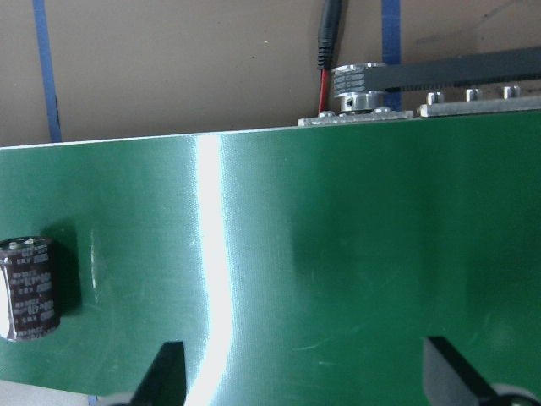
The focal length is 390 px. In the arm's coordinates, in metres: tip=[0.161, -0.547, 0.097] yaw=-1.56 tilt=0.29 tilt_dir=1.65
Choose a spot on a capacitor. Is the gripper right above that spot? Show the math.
Capacitor: at (29, 313)
Spot straight below the gripper: (316, 316)
Error right in the image ≈ -0.153 m
Error up in the image ≈ -0.003 m
Image right, in the arm's axes = (cos(yaw), sin(yaw)) = (cos(-1.56), sin(-1.56)) = (0.011, -1.000)
Image up, in the arm's axes = (-sin(yaw), cos(yaw)) = (1.000, 0.011)
Move = error right × image right + error up × image up = -0.153 × (0.011, -1.000) + (-0.003) × (1.000, 0.011) = (-0.005, 0.153) m
Target = tip + move = (0.161, -0.547) + (-0.005, 0.153) = (0.156, -0.394) m
Distance to move = √((-0.005)² + 0.153²) = 0.153 m
Lined up (within 0.02 m)? 0.153 ≥ 0.02, so no
